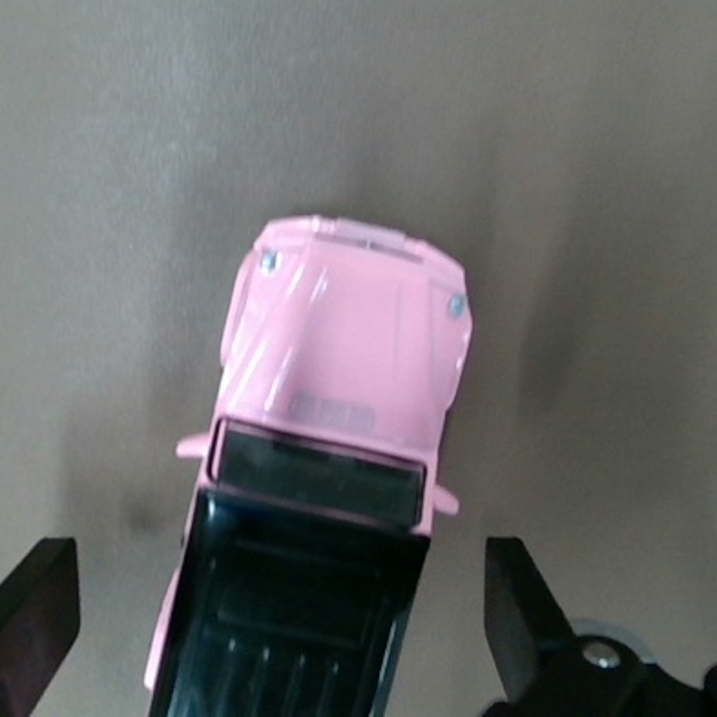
Query: What lateral offset separates the jeep at pixel x=347, y=356 from the gripper's fingertips?
Result: Right 1.5 centimetres
Query: What's the camera depth reading for the jeep at pixel x=347, y=356?
Result: 14.2 centimetres
Query: Looking through the gripper camera, what's the vertical distance between the gripper's aim line and the jeep at pixel x=347, y=356?
Result: Up 5.0 centimetres
